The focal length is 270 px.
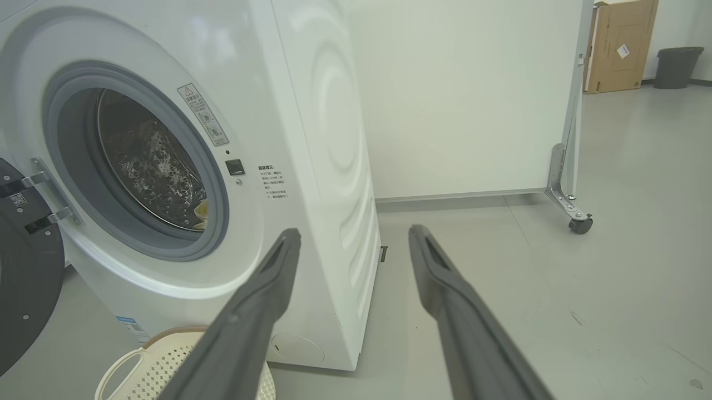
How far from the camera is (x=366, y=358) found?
0.599m

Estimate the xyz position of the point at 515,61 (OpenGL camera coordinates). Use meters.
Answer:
(0.456, 0.394, -0.771)

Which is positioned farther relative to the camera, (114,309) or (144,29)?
(114,309)

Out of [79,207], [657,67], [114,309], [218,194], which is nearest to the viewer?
[218,194]

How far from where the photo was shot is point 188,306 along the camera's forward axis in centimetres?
54.2

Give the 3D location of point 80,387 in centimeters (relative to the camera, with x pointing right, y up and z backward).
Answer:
(-68.6, -47.2, -62.0)

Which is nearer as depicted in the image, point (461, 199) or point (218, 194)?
point (218, 194)

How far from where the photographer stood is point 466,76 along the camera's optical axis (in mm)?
808

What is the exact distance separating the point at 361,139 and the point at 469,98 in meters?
0.400

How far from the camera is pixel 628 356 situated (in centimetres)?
50.1

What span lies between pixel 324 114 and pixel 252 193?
0.163 metres

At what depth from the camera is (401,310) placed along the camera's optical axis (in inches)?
27.33

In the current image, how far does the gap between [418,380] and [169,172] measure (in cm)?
67.0

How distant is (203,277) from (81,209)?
27.1 centimetres

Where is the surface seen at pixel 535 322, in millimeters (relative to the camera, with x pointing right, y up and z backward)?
(406, -283, -605)

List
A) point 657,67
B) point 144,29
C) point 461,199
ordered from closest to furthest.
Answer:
1. point 144,29
2. point 461,199
3. point 657,67

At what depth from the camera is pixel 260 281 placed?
83 millimetres

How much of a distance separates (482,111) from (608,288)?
0.578 m

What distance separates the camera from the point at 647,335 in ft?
1.728

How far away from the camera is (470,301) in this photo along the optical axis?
0.074 meters

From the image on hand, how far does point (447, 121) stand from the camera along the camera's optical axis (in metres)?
0.877

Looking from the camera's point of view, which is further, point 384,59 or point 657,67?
point 657,67

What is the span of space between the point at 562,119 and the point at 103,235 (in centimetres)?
121.8
